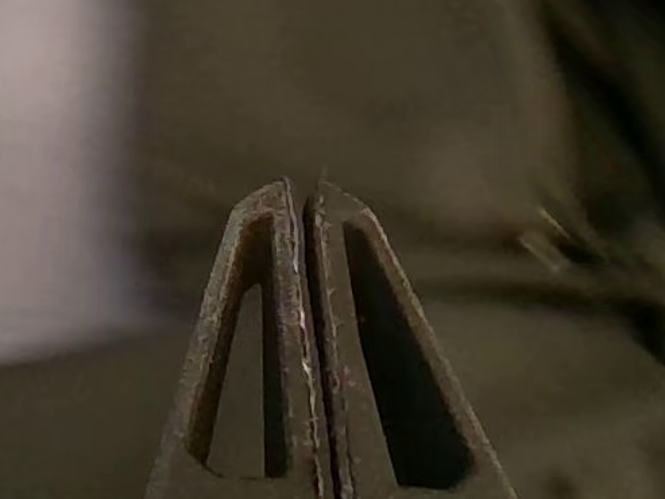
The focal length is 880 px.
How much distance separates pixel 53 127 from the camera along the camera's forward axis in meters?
0.209

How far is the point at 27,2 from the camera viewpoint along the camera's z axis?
0.701 ft

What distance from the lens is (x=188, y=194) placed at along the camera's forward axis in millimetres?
217

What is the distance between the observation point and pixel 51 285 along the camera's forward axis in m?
0.202

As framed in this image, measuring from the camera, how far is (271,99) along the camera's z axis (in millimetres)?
233

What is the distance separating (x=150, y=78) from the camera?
0.222m

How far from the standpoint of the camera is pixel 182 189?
0.217 meters

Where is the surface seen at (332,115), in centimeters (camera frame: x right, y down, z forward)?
(-0.1, -3.7, 23.9)

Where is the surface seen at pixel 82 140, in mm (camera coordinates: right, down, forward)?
(-63, -27, 212)

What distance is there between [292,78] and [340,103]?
0.015 metres

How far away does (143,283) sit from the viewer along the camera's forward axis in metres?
0.212

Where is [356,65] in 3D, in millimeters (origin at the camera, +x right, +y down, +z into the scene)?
(6, -52, 247)

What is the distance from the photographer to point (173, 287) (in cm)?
21.2
